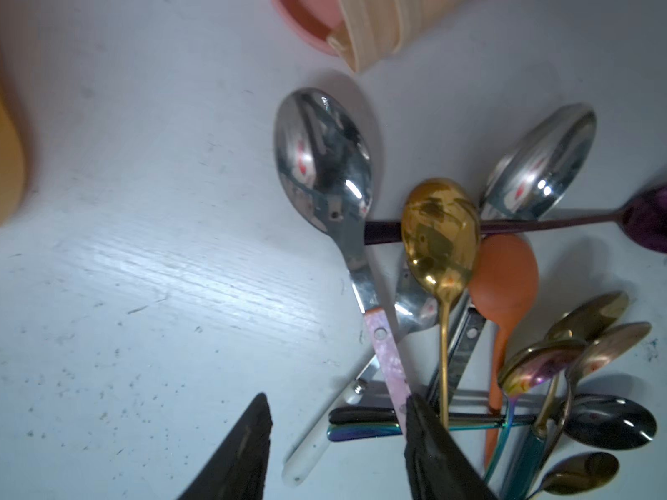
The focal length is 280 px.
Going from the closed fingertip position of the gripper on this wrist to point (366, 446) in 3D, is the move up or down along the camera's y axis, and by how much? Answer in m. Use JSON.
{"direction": "down", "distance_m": 0.071}

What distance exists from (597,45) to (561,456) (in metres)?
0.24

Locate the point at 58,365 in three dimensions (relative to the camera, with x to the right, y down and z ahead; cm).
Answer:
(-14.8, 5.8, 15.0)

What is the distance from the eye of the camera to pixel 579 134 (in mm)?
121

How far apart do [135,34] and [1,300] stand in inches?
5.32

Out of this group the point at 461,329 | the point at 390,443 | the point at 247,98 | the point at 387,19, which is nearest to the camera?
the point at 387,19

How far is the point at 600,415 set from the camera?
18.1 cm

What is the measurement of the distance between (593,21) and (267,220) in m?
0.17

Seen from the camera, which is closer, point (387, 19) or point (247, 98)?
point (387, 19)

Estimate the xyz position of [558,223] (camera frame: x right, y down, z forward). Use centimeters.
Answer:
(12.0, -1.3, 15.0)

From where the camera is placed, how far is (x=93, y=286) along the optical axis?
0.14 metres

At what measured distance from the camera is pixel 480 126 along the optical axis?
133 mm

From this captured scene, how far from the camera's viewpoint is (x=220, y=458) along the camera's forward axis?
68mm

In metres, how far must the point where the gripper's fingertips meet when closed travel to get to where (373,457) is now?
0.13

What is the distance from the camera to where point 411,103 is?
12.6 centimetres

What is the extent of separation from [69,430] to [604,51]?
1.098 feet

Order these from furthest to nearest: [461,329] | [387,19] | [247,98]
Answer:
[461,329], [247,98], [387,19]

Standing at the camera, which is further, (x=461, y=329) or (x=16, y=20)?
(x=461, y=329)

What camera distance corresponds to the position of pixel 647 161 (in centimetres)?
14.6

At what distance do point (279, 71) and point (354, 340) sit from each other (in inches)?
5.15

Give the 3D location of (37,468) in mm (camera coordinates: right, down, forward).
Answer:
(-179, 123, 168)

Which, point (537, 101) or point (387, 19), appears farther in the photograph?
point (537, 101)

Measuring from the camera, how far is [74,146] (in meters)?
0.12

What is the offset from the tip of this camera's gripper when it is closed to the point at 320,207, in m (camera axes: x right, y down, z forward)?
(-0.006, -0.068, 0.027)

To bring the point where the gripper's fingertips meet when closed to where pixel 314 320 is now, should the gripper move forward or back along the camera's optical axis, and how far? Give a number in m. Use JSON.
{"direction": "forward", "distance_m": 0.060}

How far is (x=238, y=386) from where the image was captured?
163 mm
